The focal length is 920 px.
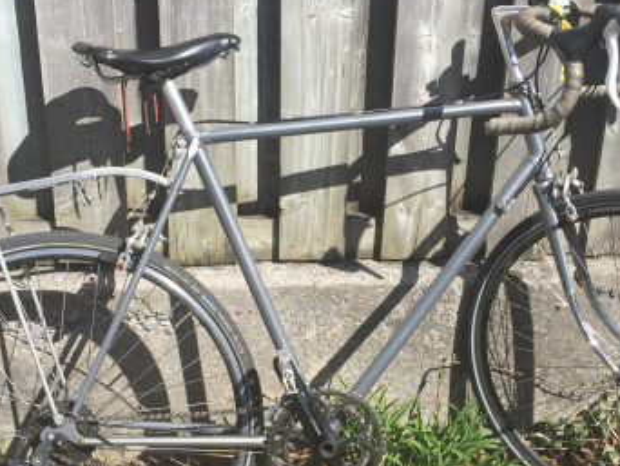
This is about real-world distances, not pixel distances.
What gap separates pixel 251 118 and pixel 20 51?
75 cm

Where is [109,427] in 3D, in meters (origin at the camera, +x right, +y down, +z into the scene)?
(-0.63, 0.61, 2.91)

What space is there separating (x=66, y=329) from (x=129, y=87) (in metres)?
0.83

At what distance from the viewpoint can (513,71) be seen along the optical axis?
9.21 ft

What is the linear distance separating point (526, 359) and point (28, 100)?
6.39ft

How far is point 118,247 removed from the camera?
2.74m

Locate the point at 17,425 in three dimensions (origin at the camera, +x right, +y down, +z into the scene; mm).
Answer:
(-1029, 677, 3263)

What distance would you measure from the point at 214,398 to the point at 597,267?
4.75 feet

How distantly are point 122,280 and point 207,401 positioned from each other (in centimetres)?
61

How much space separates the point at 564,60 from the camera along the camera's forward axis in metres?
2.52

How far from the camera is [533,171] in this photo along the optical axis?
285cm

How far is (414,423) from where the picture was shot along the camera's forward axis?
323 centimetres

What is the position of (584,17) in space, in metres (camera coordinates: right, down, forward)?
(0.85, -0.67, 2.89)

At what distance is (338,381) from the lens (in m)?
3.33

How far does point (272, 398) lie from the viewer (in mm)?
3316

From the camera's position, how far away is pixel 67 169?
3.06 meters

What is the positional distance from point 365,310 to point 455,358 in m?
0.39
